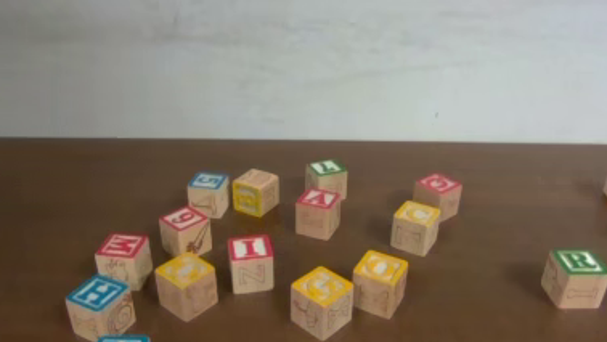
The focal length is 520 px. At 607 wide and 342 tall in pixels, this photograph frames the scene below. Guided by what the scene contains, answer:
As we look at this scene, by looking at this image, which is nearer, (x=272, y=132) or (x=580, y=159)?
(x=580, y=159)

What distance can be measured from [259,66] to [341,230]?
0.839ft

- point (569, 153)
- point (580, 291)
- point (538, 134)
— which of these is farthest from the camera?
point (538, 134)

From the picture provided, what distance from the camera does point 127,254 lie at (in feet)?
1.206

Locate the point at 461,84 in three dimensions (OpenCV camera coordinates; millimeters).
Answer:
(181, -99, 614)

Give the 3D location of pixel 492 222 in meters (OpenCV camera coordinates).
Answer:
(0.162, 0.045, 0.453)

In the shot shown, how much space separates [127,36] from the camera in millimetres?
601

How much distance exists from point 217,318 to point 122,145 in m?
0.332

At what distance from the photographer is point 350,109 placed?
632mm

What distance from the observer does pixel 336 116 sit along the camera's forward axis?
2.088 feet

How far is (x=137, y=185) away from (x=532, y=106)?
45.4 centimetres

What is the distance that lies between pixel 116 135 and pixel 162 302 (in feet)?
1.192

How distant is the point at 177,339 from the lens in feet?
1.066

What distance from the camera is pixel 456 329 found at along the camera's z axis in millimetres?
335

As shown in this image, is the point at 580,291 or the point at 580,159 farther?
the point at 580,159

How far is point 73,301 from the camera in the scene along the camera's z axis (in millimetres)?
322

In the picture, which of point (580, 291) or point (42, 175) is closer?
point (580, 291)

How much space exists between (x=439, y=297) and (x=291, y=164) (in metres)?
0.250

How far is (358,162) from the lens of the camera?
0.561m

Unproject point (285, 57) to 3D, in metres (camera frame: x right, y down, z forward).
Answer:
(-0.022, -0.129, 0.607)

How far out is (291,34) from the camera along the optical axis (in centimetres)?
59.4

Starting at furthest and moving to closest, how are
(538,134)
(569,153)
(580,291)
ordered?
1. (538,134)
2. (569,153)
3. (580,291)
